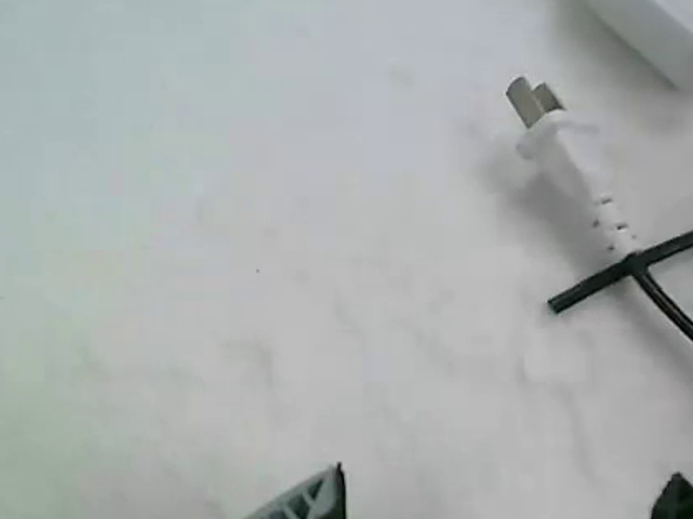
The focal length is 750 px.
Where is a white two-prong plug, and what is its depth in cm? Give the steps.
Pixel: (559, 141)
Edges: (515, 79), (637, 249)
Span in pixels = √((637 − 515)² + (249 − 79)²) = 209 px
True span ≈ 5.4 cm
Depth = focal length × true span / span in pixels = 750 × 5.4 / 209 = 19.4 cm
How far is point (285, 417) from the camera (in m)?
0.200
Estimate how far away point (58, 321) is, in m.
0.223
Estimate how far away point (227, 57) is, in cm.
23.6
